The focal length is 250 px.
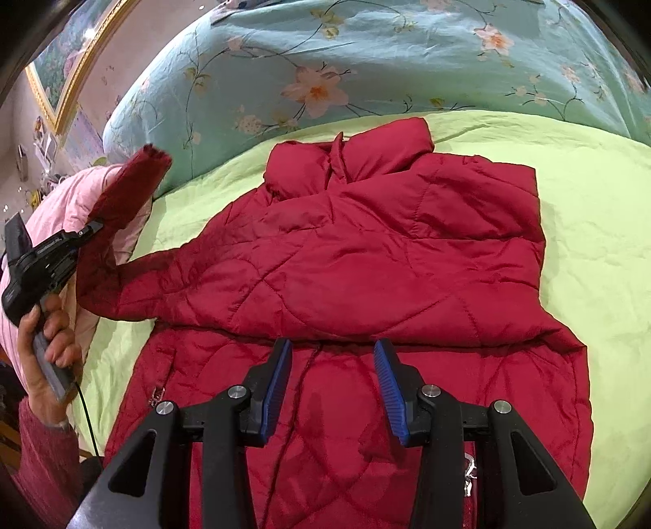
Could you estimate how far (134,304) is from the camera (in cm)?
26.1

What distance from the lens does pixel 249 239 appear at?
0.854 ft

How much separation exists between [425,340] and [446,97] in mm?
380

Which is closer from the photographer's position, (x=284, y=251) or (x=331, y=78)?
(x=284, y=251)

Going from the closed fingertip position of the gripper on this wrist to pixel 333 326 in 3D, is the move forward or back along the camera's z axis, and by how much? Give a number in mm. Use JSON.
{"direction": "forward", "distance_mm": 50}

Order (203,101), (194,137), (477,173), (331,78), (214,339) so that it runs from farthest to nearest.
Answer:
(194,137)
(203,101)
(331,78)
(214,339)
(477,173)

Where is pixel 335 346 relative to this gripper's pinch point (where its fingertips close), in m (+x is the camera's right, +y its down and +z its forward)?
(0.003, 0.019, 0.067)

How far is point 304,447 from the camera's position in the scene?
15.2 centimetres

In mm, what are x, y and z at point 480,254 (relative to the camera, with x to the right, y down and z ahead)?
(126, -19, 182)

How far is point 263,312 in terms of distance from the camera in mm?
210

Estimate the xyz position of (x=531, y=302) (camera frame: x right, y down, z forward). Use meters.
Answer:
(0.143, 0.017, 0.135)

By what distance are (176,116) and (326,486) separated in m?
0.632

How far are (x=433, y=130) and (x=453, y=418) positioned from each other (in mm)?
397

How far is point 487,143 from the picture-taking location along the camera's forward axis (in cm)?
28.3

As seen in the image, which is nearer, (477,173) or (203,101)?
(477,173)

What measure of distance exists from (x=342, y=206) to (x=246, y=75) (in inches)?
12.96

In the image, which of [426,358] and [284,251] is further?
[284,251]

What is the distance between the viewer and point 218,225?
1.201 feet

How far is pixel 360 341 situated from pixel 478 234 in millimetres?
133

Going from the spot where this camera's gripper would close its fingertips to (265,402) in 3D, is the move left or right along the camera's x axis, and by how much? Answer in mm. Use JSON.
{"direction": "left", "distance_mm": 22}

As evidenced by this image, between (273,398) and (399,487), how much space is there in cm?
10.9

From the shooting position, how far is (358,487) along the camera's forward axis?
4.56 inches

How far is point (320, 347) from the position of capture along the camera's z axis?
19.9 cm

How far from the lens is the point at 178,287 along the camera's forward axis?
270 mm

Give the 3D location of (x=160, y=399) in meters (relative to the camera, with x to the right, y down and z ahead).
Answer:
(-0.197, 0.143, 0.218)

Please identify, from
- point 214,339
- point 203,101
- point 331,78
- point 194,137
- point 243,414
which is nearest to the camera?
point 243,414

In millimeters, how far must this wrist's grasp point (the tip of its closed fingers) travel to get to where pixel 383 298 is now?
58
